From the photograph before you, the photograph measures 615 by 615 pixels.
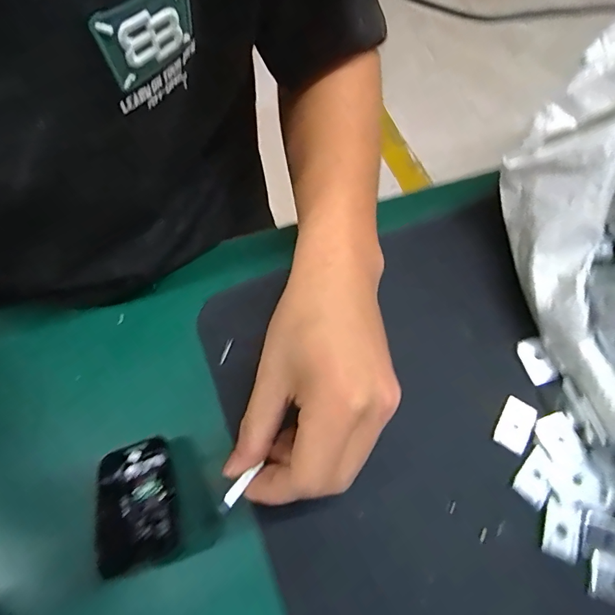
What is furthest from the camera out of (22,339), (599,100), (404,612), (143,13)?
(22,339)

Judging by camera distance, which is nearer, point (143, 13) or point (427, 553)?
point (143, 13)

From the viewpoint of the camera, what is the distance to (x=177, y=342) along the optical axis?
0.306 metres

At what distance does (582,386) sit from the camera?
0.268 m

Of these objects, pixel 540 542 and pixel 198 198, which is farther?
pixel 198 198

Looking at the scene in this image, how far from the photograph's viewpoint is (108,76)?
17.6cm

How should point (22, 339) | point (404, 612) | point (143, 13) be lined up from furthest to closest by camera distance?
1. point (22, 339)
2. point (404, 612)
3. point (143, 13)

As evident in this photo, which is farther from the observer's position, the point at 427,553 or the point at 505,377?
the point at 505,377

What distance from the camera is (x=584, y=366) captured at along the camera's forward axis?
268 mm

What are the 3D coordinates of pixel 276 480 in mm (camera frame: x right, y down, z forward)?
(-15, 82, 198)

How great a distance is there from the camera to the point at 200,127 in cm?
26.3

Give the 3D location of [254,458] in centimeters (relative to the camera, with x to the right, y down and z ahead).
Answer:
(-2.7, 7.7, 21.0)

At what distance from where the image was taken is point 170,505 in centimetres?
25.1

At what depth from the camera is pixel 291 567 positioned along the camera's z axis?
0.780ft

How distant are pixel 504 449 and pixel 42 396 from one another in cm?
33.5

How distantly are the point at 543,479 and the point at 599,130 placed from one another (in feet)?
0.723

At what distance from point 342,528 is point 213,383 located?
0.125 m

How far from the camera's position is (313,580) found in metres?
0.234

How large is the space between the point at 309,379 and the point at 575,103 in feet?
0.825

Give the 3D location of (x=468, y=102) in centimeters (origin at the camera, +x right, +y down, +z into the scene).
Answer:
(63.8, -81.6, 165.0)

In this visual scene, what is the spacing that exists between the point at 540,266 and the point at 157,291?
0.280 metres

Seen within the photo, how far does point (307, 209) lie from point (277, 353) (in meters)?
0.093

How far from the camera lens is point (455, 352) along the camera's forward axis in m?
0.299
